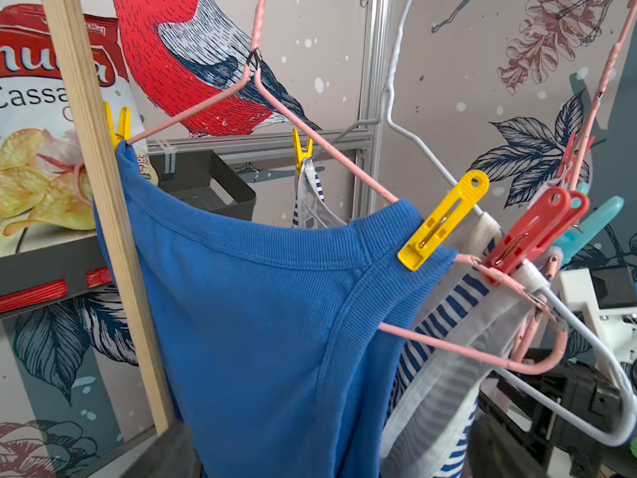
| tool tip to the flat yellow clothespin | 12 cm |
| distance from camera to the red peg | 18 cm |
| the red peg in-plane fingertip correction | 11 cm to the right, 1 cm up |
